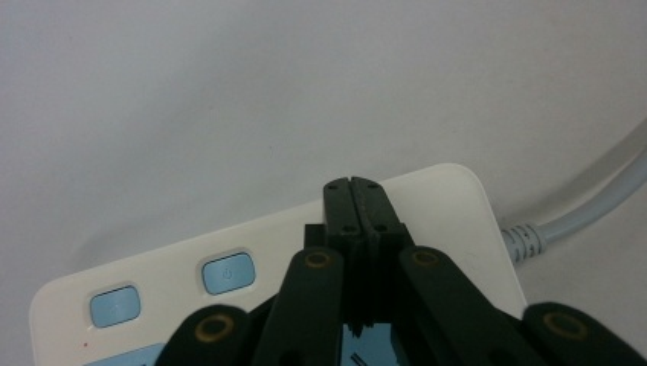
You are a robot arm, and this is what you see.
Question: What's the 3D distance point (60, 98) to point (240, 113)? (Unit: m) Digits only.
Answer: 0.092

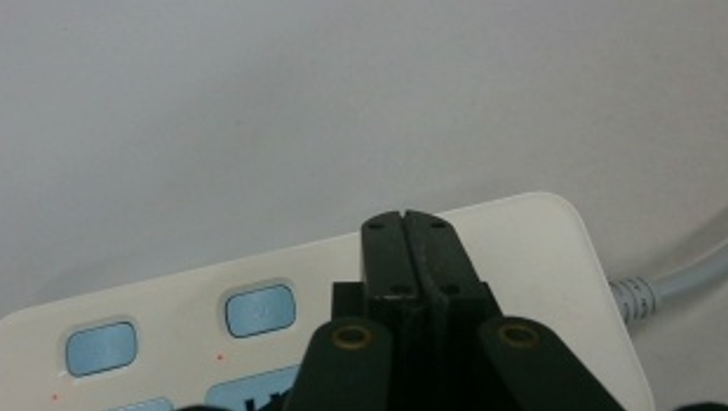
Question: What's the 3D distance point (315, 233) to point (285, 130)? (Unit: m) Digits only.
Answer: 0.042

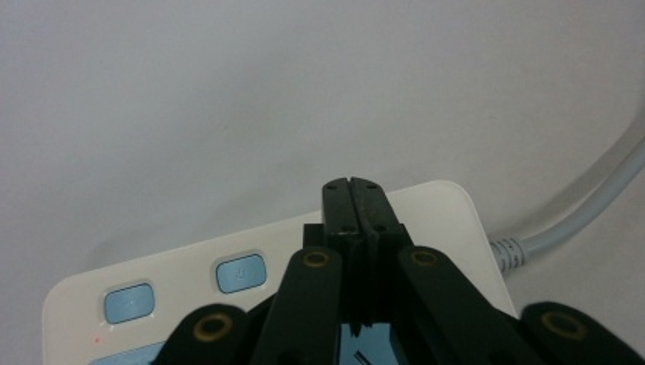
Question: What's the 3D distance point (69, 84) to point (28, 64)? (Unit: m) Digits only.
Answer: 0.029

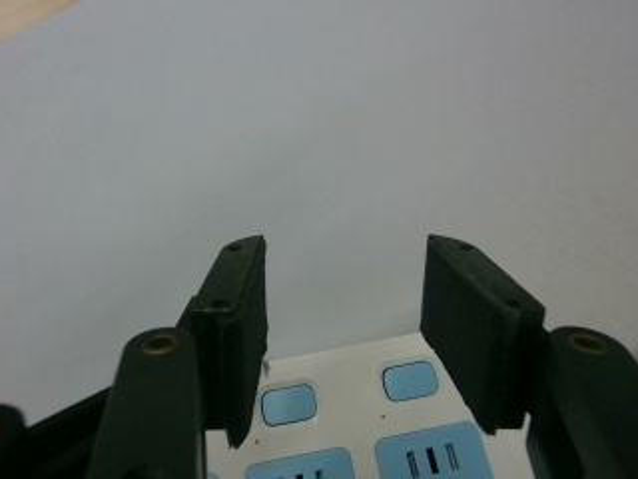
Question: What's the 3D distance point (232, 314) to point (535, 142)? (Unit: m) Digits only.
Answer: 0.213

